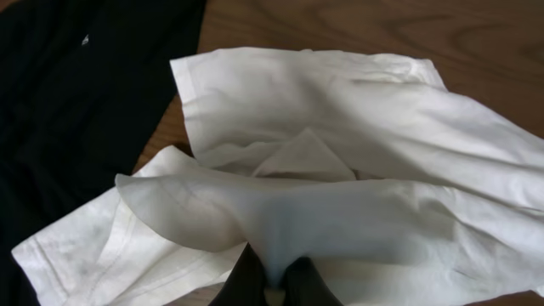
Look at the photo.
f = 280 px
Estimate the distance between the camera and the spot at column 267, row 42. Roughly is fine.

37 cm

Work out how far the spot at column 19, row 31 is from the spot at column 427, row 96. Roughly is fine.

52 cm

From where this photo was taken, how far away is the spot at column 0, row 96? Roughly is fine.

32 cm

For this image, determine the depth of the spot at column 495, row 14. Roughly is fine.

40 cm

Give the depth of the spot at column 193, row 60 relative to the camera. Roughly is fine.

34 cm

